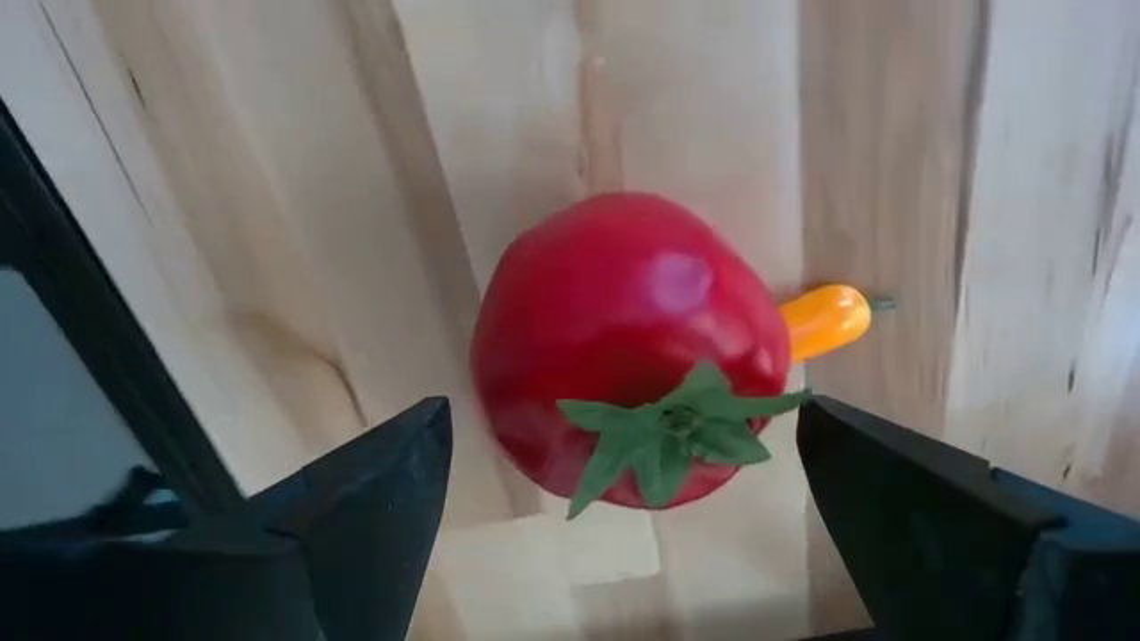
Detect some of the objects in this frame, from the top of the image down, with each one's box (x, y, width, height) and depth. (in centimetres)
- red tomato: [470, 192, 319, 315]; 10.1 cm
- orange pepper: [780, 285, 112, 76]; 15.4 cm

